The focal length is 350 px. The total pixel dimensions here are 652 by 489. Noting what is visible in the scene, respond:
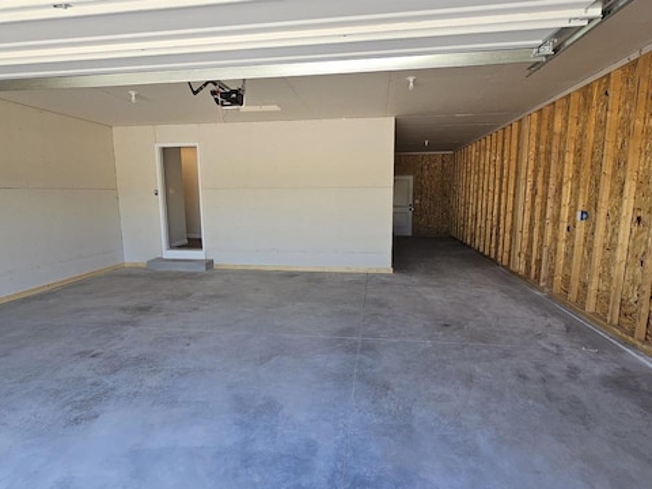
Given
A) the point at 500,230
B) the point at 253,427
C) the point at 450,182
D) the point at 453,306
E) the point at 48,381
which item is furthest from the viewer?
the point at 450,182

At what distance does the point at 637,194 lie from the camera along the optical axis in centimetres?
326

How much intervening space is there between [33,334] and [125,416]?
2.16 meters

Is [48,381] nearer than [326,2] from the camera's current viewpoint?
No

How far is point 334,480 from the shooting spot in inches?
67.5

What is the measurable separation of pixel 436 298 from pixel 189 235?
7.08m

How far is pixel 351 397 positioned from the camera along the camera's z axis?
95.7 inches

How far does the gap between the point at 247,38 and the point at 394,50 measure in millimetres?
950

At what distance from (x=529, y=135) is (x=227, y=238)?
5392mm

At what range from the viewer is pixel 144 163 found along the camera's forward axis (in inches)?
260

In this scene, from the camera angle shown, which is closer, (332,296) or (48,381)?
(48,381)

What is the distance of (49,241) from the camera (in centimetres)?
532

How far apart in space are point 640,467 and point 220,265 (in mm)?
6176

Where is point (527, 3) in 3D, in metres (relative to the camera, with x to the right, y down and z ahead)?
(1.02, -1.22, 1.81)

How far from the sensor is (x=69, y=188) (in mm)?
5651

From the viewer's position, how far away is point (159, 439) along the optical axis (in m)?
2.01

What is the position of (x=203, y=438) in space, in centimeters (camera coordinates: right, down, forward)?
(-70, 111, 202)

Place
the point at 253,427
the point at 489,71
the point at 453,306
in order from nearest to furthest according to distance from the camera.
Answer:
the point at 253,427
the point at 489,71
the point at 453,306

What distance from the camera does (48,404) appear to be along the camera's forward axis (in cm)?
236

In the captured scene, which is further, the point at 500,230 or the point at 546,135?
the point at 500,230

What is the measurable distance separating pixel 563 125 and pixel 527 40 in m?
2.99

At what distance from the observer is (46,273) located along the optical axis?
5287 millimetres

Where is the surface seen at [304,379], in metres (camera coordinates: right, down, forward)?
(-0.16, 1.02, 2.66)
